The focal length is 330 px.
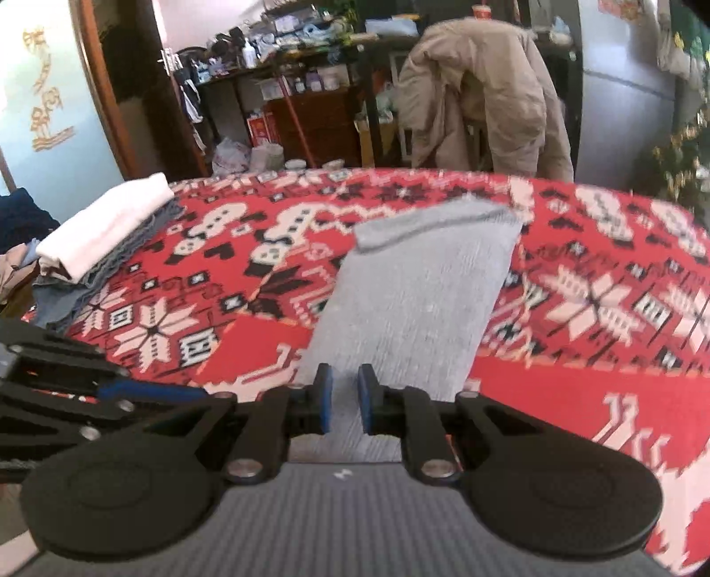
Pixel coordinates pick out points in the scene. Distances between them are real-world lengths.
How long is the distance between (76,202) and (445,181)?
179.5 centimetres

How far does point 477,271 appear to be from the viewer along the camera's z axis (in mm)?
208

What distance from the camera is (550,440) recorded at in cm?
5.6

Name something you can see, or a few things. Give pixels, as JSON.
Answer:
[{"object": "grey garment", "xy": [413, 306]}]

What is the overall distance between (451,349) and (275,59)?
6.124 feet

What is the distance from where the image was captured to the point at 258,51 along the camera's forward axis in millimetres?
1526

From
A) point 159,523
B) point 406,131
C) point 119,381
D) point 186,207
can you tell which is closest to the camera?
point 159,523

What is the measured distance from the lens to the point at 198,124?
1.84 meters

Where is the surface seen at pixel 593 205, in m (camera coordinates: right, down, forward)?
(0.314, -0.108, 0.311)

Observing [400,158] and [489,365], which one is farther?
[400,158]

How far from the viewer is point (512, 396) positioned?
6.81 inches

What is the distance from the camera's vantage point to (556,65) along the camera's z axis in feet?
2.98

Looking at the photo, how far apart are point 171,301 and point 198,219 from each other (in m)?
0.18

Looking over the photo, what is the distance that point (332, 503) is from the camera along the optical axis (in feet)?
0.15

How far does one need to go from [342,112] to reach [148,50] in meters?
1.41

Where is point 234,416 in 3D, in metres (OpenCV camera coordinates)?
(-0.029, 0.034, 0.082)

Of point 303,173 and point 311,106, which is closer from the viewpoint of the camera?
point 303,173

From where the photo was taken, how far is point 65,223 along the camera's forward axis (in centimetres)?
36.9
